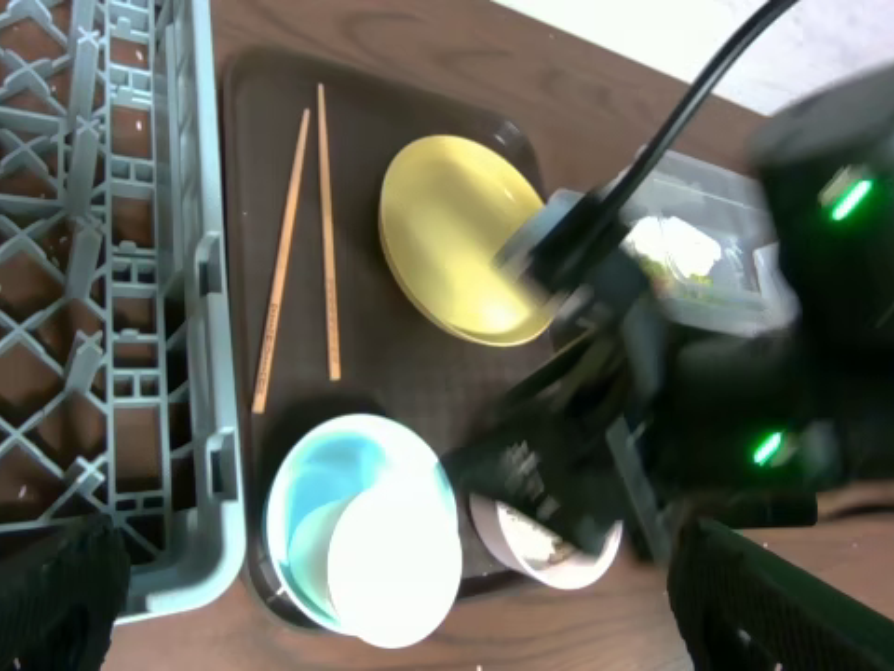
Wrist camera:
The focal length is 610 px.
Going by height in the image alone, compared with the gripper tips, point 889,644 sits lower.
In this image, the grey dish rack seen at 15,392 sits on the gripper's left.
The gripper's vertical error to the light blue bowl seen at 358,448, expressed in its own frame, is 15.4 centimeters down.
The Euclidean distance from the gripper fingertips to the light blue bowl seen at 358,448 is 28.1 centimeters.
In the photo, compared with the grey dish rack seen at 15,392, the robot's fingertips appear lower.
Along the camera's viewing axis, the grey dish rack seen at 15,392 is 30.9 centimeters out.
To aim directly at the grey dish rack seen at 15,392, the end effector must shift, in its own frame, down.
